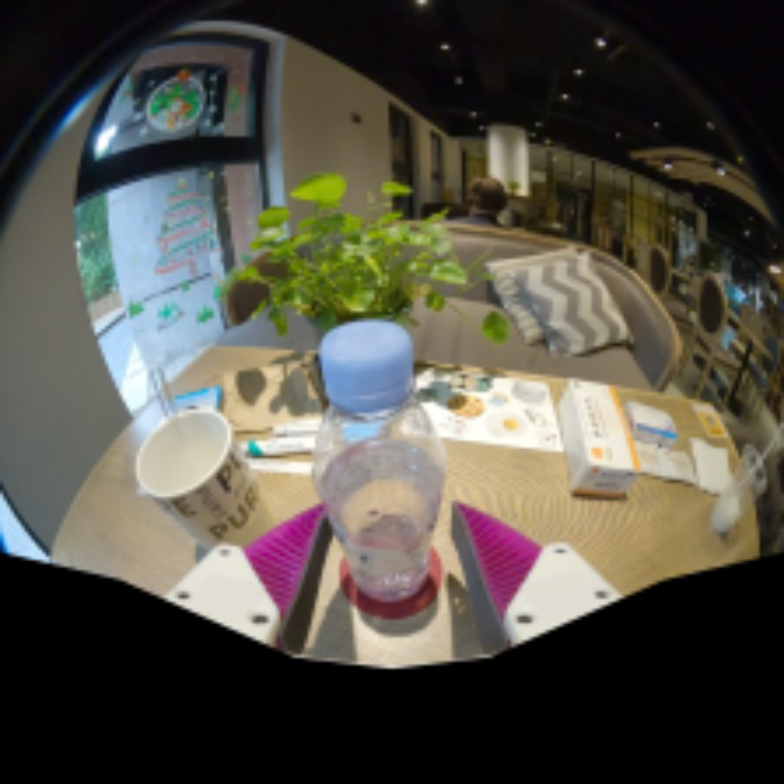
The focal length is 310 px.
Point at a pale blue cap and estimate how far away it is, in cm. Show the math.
Location: (365, 365)
Edges: (323, 365), (411, 365)
Span in pixels = 411 − 323 = 88 px
Real span ≈ 2.7 cm
Depth = focal length × real span / span in pixels = 310 × 2.7 / 88 = 9.5 cm
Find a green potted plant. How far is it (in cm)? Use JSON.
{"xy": [341, 267], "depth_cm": 33.4}
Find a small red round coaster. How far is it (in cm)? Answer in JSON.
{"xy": [390, 610], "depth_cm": 20.1}
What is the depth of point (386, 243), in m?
0.316
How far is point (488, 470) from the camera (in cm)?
32.4
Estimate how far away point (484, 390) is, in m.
0.443
